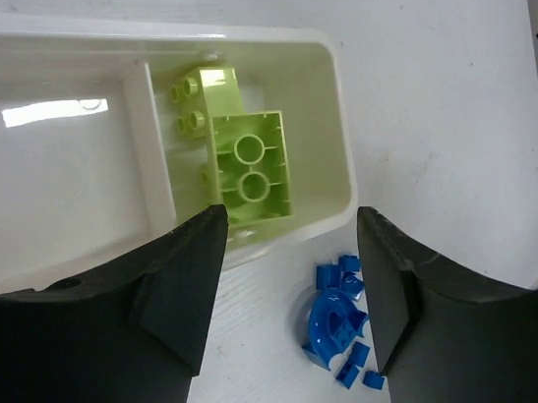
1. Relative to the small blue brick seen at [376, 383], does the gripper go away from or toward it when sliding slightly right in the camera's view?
Toward.
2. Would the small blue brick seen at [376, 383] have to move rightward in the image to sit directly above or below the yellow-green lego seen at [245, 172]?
No.
